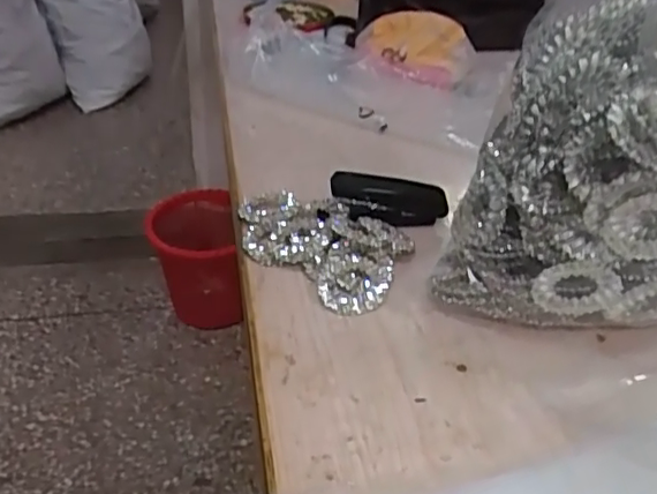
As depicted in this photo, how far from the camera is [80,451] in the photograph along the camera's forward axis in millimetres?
1275

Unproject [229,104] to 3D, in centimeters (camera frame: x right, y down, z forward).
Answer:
(-12.6, -18.1, 84.6)

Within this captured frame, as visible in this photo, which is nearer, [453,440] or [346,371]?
[453,440]

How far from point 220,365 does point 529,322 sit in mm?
1057

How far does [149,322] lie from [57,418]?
1.027ft

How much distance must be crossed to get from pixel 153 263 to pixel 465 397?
1433 mm

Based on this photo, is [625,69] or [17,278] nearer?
[625,69]

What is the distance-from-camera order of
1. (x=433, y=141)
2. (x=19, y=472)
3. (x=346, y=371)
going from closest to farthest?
(x=346, y=371) < (x=433, y=141) < (x=19, y=472)

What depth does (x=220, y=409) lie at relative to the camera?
4.524 ft

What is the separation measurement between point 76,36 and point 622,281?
230.9 centimetres

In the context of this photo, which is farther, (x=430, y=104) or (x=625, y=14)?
(x=430, y=104)

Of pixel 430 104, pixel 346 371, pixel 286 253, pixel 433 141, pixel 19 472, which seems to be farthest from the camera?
pixel 19 472

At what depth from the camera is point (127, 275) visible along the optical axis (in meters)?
1.767

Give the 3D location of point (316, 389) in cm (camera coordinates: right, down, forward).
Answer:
(-0.8, 10.0, 46.5)

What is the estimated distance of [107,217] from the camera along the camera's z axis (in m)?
1.781

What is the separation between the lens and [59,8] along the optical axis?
7.367 ft

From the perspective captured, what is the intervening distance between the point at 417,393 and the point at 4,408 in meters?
1.167

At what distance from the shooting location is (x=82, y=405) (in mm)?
1371

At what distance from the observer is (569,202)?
43.8 cm

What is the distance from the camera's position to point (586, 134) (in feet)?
1.425

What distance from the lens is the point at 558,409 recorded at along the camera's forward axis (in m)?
0.452

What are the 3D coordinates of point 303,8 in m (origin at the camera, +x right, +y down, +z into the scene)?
(-0.044, -0.426, 1.189)

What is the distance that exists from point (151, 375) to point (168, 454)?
0.195 meters
